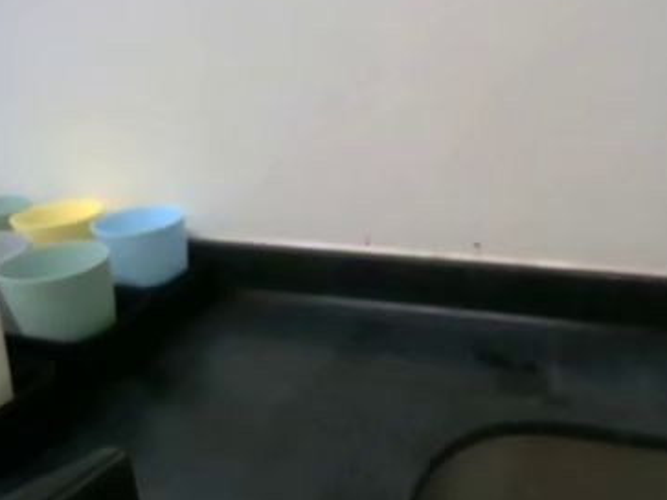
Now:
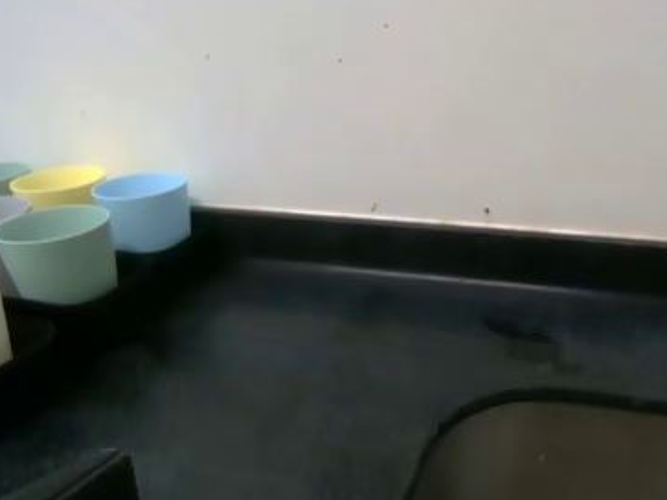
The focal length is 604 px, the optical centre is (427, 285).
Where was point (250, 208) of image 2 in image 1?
[246, 241]
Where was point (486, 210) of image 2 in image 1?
[476, 244]
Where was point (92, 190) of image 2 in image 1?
[91, 225]
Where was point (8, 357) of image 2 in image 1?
[9, 397]
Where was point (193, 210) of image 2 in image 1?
[190, 243]
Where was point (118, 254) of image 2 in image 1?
[117, 289]
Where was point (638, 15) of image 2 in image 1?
[620, 60]
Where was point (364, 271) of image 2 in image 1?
[358, 302]
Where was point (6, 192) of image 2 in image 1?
[7, 227]
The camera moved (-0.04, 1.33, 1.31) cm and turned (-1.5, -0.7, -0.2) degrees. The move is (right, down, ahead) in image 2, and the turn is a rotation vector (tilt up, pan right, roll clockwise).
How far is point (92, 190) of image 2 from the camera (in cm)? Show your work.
Same point in image 1: (91, 225)
Lens distortion: small
Without the rotation = (91, 225) rotated by (1.5, 0.7, 0.2) degrees = (100, 208)
Disparity in y = 208 - 190 = 18 px
Pixels from centre = 208 - 285 = -77 px
Depth = (focal length * move down - pixels from centre * move ahead) / disparity = (604 * 1.33 - (-77) * 1.31) / 18 = (803.32 - (-100.87)) / 18 = 904.19 / 18 = 50.2 cm
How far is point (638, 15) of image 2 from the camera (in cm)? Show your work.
Same point in image 1: (620, 60)
Lens distortion: small
Without the rotation = (620, 60) rotated by (1.5, 0.7, 0.2) degrees = (631, 42)
Disparity in y = 42 - 15 = 27 px
Pixels from centre = 42 - 285 = -243 px
Depth = (focal length * move down - pixels from centre * move ahead) / disparity = (604 * 1.33 - (-243) * 1.31) / 27 = (803.32 - (-318.33)) / 27 = 1121.65 / 27 = 41.5 cm
